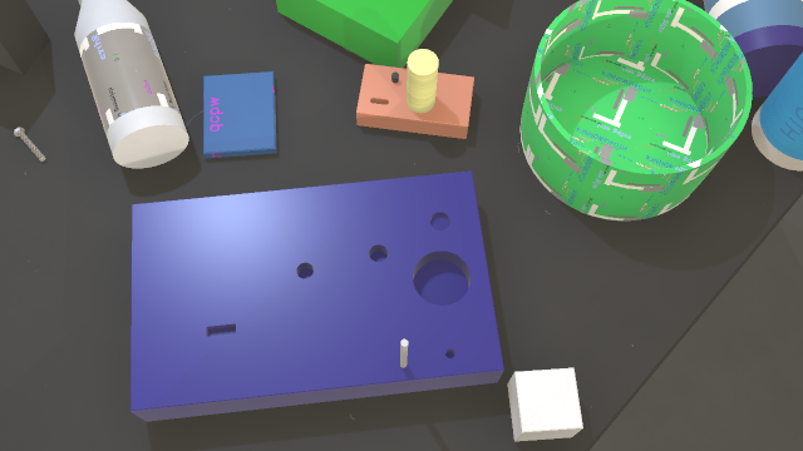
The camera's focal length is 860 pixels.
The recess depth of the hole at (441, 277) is 1.7 cm.
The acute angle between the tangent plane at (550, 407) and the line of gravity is 90 degrees.
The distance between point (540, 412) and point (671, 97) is 25.5 cm.
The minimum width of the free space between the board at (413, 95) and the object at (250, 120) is 5.6 cm.
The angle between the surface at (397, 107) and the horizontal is 0 degrees.
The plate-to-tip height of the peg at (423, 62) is 4.7 cm.
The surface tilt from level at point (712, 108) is 89 degrees.
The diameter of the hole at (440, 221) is 1.2 cm.
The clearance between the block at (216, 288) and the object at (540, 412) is 0.6 cm.
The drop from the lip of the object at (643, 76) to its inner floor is 7.0 cm.
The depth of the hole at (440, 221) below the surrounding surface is 0.4 cm.
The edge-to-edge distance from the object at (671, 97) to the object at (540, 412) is 11.3 cm.
